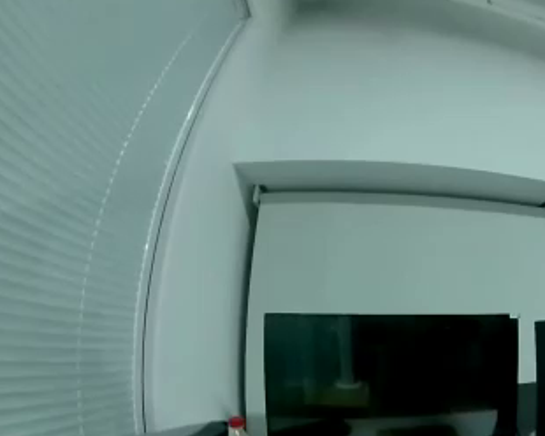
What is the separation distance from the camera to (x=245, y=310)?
3.548 ft

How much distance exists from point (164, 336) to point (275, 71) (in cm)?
118.5

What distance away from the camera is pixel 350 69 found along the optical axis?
118.6cm

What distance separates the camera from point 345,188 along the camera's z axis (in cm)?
106.0

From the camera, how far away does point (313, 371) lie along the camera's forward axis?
518 mm

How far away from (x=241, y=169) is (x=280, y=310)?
540mm

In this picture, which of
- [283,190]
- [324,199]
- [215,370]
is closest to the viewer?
[215,370]

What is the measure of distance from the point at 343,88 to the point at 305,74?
8.28 inches

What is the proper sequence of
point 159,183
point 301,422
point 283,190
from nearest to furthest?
point 301,422, point 159,183, point 283,190

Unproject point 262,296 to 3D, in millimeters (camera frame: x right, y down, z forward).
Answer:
(-44, 275, 969)

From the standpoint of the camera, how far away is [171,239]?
29.02 inches

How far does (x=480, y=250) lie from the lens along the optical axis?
778mm

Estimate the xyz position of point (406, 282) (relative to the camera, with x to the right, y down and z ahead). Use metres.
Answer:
(0.454, 0.211, 0.822)

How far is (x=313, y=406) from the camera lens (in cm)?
49.1

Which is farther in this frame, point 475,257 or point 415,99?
point 415,99

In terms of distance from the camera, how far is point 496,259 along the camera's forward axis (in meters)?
0.742

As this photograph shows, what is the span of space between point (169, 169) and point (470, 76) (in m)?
1.287

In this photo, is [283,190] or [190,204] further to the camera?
[283,190]

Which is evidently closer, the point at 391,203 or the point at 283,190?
the point at 391,203

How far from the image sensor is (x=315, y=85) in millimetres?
1179

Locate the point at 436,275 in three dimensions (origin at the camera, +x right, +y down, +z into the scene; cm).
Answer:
(56.4, 18.2, 79.6)

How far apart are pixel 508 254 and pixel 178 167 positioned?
1.149m

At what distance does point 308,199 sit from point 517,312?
36.54 inches
